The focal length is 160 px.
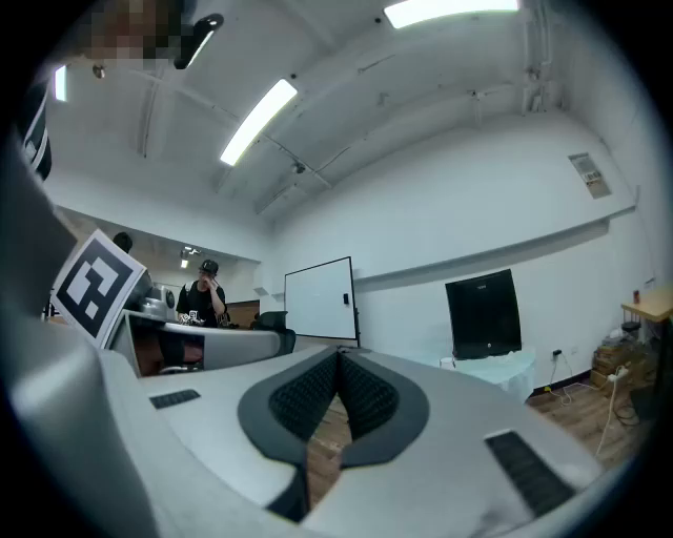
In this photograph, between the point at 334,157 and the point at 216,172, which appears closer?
the point at 334,157

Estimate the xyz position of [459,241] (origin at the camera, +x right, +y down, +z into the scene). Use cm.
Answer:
(110.7, -23.7, 123.7)

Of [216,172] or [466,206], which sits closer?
[466,206]

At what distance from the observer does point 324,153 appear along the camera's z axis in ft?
6.511

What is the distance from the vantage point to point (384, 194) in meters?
1.797

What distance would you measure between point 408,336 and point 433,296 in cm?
48.4

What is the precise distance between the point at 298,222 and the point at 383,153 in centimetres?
175.9

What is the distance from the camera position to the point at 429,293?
1.451 m

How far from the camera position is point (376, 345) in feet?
5.483

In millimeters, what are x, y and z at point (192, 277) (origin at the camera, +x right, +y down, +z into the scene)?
(-4652, 351, 4066)

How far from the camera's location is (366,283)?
6.232 ft

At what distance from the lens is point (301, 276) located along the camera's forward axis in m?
2.148

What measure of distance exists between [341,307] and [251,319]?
2.693m

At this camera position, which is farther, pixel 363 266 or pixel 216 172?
pixel 216 172

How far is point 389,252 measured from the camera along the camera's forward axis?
1.636m

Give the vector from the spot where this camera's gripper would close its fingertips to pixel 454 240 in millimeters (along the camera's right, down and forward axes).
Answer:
(1087, -302, 1157)

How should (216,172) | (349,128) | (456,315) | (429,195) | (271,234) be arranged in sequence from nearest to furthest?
(456,315) < (429,195) < (349,128) < (216,172) < (271,234)

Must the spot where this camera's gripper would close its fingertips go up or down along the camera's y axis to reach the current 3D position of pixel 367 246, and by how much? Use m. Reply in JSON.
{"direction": "up", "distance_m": 0.293}

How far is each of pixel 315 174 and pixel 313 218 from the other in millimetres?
673

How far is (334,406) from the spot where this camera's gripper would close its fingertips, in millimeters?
2155

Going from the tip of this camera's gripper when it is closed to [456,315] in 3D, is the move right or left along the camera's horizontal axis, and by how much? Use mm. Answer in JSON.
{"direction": "right", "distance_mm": 709}

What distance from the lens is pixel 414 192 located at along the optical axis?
1.570 m

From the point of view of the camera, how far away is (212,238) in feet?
7.319

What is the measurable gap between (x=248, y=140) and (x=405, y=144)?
190.1 cm

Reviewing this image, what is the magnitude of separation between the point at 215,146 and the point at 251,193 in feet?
3.690

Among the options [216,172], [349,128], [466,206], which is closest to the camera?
[466,206]

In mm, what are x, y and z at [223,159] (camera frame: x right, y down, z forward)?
(-1365, -1292, 1439)
